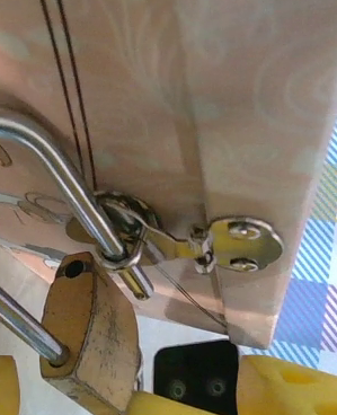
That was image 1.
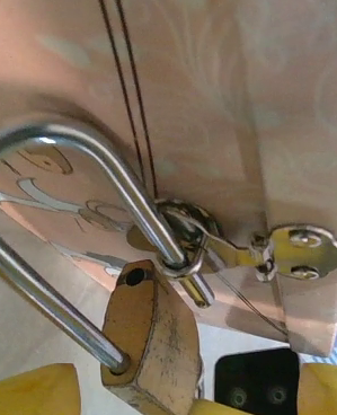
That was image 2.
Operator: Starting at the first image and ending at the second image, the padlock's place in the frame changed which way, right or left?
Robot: right
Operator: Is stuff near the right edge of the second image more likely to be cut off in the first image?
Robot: no
